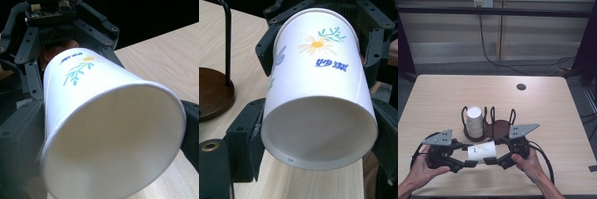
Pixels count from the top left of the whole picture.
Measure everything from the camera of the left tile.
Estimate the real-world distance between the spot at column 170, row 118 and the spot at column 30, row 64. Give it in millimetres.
about 108 millimetres

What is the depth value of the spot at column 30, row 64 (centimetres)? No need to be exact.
about 14 centimetres

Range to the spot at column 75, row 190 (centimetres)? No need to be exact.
about 8 centimetres

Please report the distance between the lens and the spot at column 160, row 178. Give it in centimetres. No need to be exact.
about 19 centimetres

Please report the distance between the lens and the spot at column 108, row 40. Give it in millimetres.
about 162 millimetres

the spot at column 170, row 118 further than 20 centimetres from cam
no

